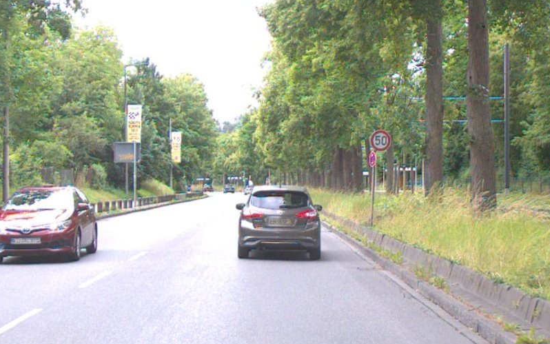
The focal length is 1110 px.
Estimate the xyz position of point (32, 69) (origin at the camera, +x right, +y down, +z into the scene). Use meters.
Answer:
(-11.42, -4.60, 52.80)

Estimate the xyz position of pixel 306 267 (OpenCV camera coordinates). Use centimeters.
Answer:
(60, 174, 2119)

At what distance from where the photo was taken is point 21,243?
21.9m

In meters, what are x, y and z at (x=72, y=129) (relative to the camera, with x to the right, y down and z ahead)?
(-14.52, -2.93, 79.92)

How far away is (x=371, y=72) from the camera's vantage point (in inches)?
1885

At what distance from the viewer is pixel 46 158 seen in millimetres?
71928

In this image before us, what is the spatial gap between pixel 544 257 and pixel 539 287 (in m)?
2.61

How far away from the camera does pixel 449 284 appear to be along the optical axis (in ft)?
49.7

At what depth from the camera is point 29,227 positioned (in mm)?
22393

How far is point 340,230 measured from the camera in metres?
36.2

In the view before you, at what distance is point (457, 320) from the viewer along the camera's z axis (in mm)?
13101

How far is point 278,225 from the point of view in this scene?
2274 cm

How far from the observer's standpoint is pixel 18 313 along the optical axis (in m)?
13.2

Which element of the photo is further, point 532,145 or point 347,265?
point 532,145

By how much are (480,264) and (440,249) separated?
14.6ft

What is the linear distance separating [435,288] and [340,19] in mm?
19262

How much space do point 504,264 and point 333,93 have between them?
3377 cm

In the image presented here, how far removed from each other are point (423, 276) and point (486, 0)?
704 cm

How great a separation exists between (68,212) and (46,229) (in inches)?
29.2
